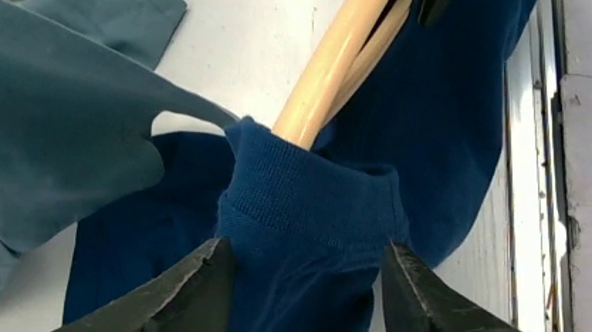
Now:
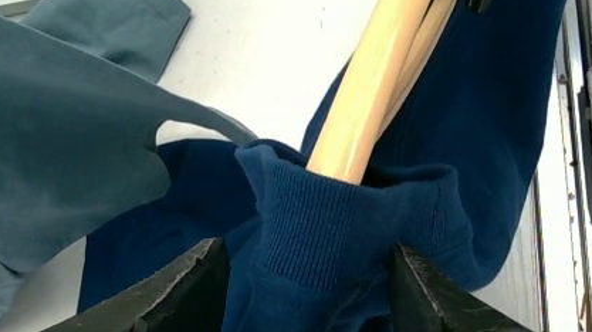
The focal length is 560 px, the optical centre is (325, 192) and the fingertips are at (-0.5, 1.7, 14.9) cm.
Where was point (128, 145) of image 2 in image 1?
[126, 133]
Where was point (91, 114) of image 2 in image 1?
[96, 102]
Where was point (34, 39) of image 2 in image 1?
[55, 31]
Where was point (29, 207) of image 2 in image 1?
[32, 190]
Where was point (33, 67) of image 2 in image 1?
[50, 56]
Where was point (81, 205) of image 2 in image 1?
[80, 189]
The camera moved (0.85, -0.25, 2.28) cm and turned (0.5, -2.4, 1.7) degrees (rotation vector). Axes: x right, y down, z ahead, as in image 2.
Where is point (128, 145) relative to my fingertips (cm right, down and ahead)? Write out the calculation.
Same point in image 1: (126, 133)
Lens distortion: small
Without the rotation = (126, 133) rotated by (-0.5, 2.4, -1.7) degrees = (151, 144)
Parallax in x = 151 - 128 = 23 px
Pixels from centre = 151 - 325 = -174 px
Depth = (focal length · move right - pixels from centre · move ahead) / parallax = (560 · 0.85 - (-174) · 2.28) / 23 = (476 - (-396.72)) / 23 = 872.72 / 23 = 37.9 cm
Right of the camera = (x - centre x) · depth / focal length = (128 - 325) · 37.9 / 560 = -13.3 cm
Down from the camera = (y - centre y) · depth / focal length = (145 - 192) · 37.9 / 560 = -3.2 cm
Offset = (right, down, depth) - fingertips = (-13.3, -3.2, 37.9) - (-0.5, 1.7, 14.9) = (-12.8, -4.9, 23.0) cm
If I closed now, would that point be between the fingertips? no
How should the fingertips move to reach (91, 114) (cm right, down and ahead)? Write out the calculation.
Same point in image 1: (96, 102)
Lens distortion: small
Without the rotation = (96, 102) rotated by (-0.5, 2.4, -1.7) degrees = (121, 115)
Parallax in x = 121 - 91 = 30 px
Pixels from centre = 121 - 325 = -204 px
Depth = (focal length · move right - pixels from centre · move ahead) / parallax = (560 · 0.85 - (-204) · 2.28) / 30 = (476 - (-465.12)) / 30 = 941.12 / 30 = 31.4 cm
Right of the camera ≈ -13.3 cm
Down from the camera ≈ -4.4 cm
Offset = (right, down, depth) - fingertips = (-13.3, -4.4, 31.4) - (-0.5, 1.7, 14.9) = (-12.8, -6.1, 16.5) cm
If I closed now, would that point be between the fingertips? no
